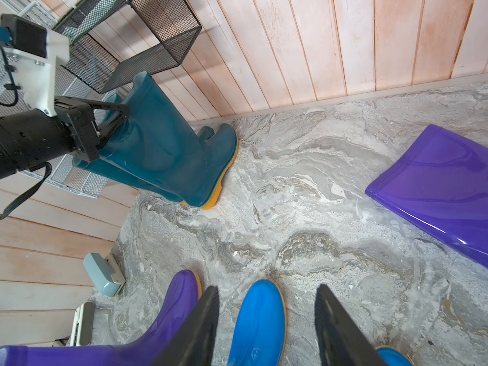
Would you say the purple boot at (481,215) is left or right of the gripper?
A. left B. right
B
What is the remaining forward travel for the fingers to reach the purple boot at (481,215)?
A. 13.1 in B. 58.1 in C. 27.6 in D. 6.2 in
D
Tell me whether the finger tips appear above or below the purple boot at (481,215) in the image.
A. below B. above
A
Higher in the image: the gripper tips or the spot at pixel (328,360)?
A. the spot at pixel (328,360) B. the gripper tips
B
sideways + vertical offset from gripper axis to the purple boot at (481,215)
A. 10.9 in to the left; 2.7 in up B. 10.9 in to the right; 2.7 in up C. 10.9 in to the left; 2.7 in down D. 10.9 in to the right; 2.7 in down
D
